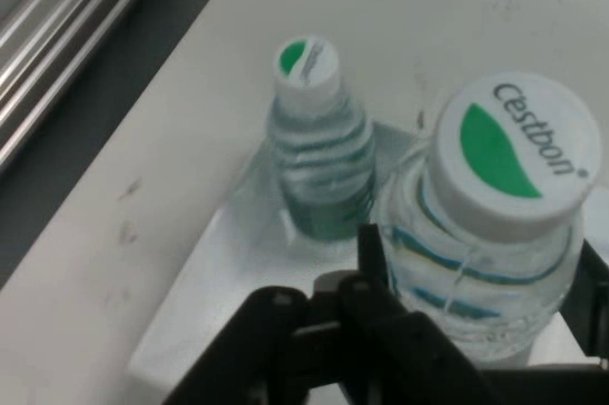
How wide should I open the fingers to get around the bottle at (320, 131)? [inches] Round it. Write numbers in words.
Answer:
Two inches.
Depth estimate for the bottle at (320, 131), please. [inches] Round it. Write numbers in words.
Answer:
Thirteen inches.
